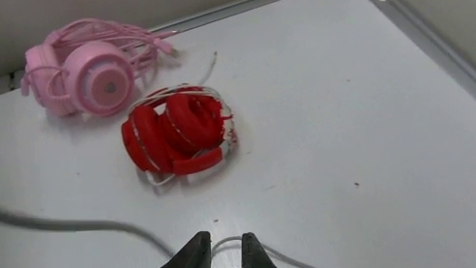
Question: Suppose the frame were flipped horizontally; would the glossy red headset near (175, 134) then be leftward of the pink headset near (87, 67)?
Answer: Yes

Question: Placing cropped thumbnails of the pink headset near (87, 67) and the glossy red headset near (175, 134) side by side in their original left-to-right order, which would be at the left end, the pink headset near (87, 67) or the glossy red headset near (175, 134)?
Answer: The pink headset

